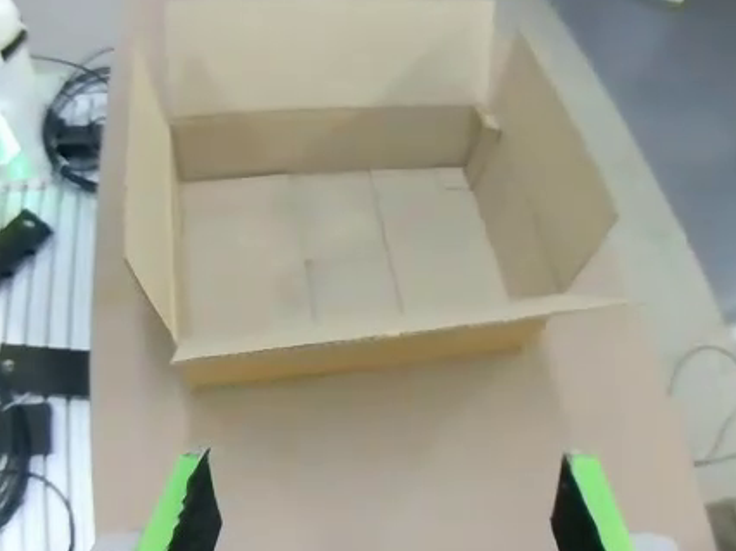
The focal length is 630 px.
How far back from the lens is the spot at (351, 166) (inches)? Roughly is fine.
Approx. 29 inches
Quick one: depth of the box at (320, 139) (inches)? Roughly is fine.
Approx. 27 inches
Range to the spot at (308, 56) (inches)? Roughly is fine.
Approx. 24 inches
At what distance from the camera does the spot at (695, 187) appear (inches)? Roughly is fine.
Approx. 85 inches
